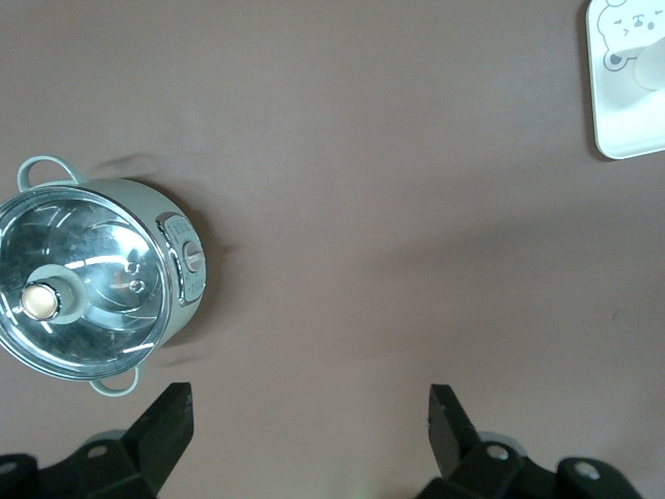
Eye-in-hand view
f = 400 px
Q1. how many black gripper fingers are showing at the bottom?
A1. there are two black gripper fingers.

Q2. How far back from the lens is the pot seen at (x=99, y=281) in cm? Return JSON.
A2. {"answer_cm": 52.3}

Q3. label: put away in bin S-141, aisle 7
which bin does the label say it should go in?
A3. the label says it should go in bin S-141.

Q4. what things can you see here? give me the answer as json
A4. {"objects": ["light green pot with a clear lid", "white tray with a cartoon bear drawing", "black gripper fingers", "plain greyish-brown surface"]}

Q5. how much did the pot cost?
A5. can't tell from the photo

